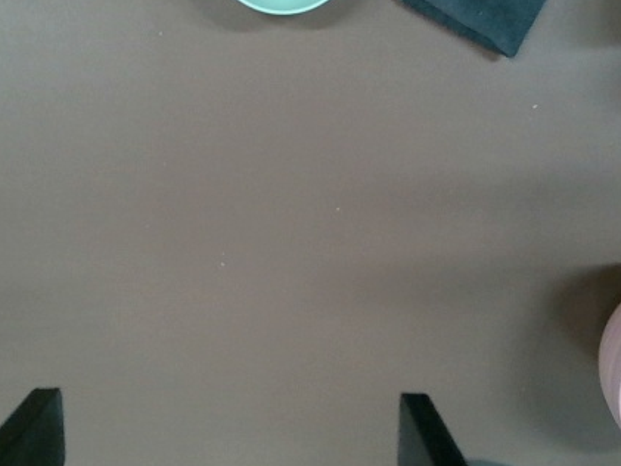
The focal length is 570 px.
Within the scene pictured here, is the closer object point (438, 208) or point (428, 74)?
point (428, 74)

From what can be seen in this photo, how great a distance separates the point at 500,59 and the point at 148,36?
306 mm

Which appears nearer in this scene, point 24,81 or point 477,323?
point 24,81

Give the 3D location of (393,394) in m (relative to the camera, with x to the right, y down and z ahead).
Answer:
(0.081, 0.159, 0.581)

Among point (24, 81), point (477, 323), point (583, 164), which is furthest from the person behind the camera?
point (477, 323)

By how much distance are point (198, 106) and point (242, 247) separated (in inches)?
5.27

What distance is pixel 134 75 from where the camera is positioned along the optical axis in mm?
480

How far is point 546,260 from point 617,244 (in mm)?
68

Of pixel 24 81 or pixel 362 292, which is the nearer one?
pixel 24 81

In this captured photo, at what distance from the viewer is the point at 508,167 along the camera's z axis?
526 mm

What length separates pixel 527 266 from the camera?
55.4 cm

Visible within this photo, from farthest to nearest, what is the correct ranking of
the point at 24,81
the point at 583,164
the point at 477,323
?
the point at 477,323, the point at 583,164, the point at 24,81

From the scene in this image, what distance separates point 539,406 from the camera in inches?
23.46

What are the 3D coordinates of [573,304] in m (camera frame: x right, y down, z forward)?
(0.251, 0.068, 0.568)

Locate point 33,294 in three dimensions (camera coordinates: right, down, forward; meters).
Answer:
(-0.262, 0.058, 0.526)

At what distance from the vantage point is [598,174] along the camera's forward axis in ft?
1.755

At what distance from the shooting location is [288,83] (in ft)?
1.612

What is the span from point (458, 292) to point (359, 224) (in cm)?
11.8

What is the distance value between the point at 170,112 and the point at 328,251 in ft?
0.626

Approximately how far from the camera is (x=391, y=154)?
515 mm

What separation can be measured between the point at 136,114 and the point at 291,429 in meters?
0.343

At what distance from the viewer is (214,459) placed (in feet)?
1.926

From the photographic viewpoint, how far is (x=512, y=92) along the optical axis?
0.508 meters
